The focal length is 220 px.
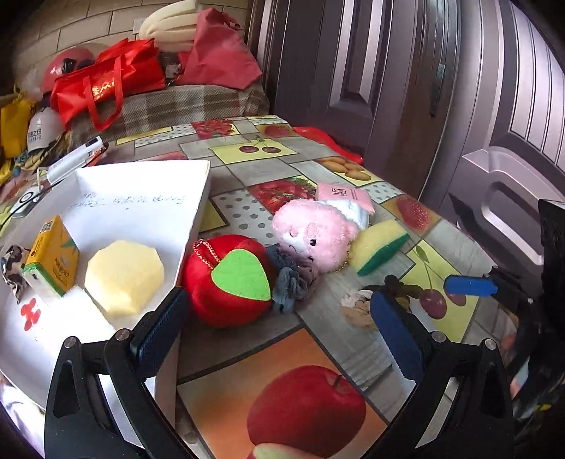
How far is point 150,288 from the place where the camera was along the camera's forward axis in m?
0.142

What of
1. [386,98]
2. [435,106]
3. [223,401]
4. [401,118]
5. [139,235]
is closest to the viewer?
[223,401]

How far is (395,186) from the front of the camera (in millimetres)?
514

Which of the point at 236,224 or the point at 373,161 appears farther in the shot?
the point at 373,161

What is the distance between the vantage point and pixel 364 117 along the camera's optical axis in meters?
0.644

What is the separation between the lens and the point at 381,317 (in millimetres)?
93

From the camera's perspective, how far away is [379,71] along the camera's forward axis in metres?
0.520

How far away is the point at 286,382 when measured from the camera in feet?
0.382

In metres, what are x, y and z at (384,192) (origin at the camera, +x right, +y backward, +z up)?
(0.176, -0.333, 0.065)

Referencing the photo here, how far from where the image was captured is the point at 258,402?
10.4cm

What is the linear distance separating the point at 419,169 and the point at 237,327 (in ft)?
1.727

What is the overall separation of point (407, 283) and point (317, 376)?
0.137 metres

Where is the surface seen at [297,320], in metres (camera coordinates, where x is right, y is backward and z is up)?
(0.014, -0.156, -0.067)

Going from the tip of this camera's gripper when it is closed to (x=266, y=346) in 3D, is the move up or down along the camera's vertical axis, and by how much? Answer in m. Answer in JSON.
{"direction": "down", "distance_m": 0.045}

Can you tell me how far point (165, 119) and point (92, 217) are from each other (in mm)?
527

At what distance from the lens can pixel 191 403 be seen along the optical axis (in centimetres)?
9.5

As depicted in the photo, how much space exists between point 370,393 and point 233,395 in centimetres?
9.2

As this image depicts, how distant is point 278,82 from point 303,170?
56.8 centimetres

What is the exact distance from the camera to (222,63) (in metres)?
0.539

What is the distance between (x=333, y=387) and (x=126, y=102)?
797 mm

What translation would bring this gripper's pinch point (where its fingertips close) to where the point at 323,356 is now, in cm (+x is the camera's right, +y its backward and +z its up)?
(3.1, -0.3, -5.3)

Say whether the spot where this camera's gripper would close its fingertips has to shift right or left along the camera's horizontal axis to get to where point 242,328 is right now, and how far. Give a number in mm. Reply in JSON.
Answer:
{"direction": "left", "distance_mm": 27}

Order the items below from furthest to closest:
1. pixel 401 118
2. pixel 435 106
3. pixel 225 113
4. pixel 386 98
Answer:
pixel 225 113 → pixel 386 98 → pixel 401 118 → pixel 435 106

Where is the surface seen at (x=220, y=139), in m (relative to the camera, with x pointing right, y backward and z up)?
(-0.136, -0.458, 0.211)

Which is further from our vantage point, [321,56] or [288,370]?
[321,56]

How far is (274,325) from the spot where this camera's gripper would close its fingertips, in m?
0.040

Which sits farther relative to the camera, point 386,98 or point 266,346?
point 386,98
